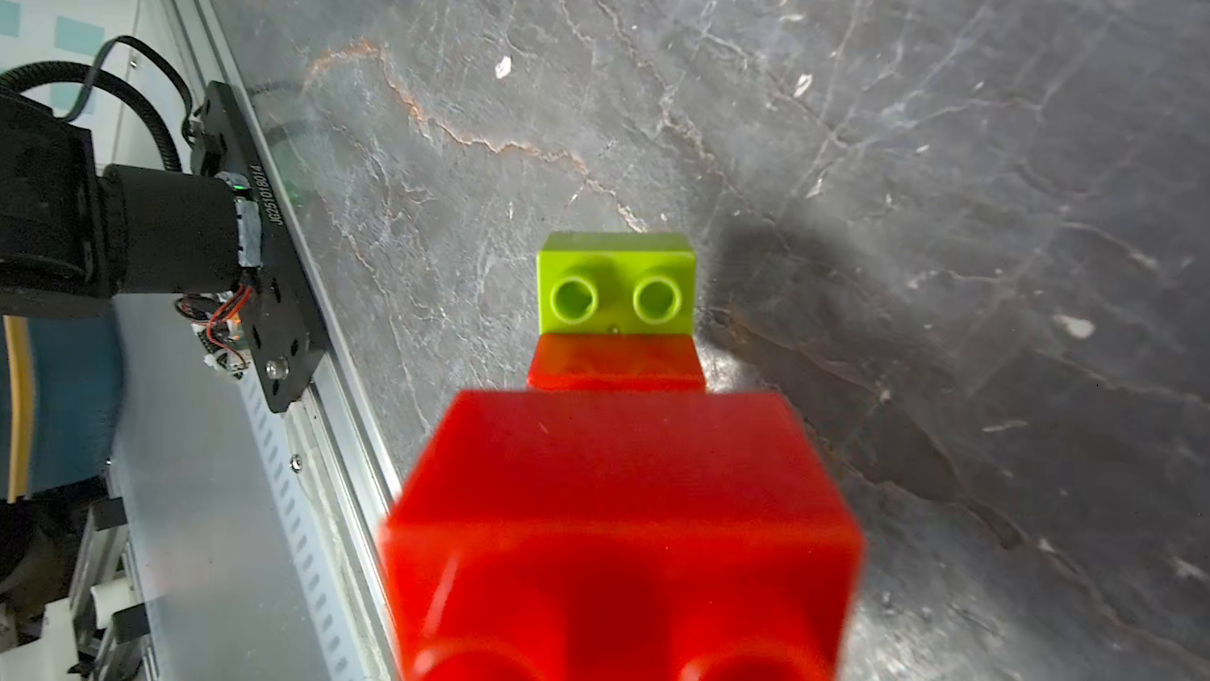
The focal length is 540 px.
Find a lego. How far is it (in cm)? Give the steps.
Position in the image: (580, 362)
Edge pixels: (531, 362), (699, 362)
Apparent size = 699 − 531 = 168 px
Actual size ≈ 3.1 cm
Distance from the camera = focal length × actual size / apparent size = 540 × 3.1 / 168 = 10.0 cm
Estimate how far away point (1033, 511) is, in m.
0.10
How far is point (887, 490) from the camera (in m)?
0.12
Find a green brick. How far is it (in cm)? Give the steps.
Position in the image: (617, 282)
Edge pixels: (538, 283), (694, 283)
Apparent size = 694 − 538 = 156 px
Actual size ≈ 3.1 cm
Distance from the camera = focal length × actual size / apparent size = 540 × 3.1 / 156 = 10.7 cm
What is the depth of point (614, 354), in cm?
10.4
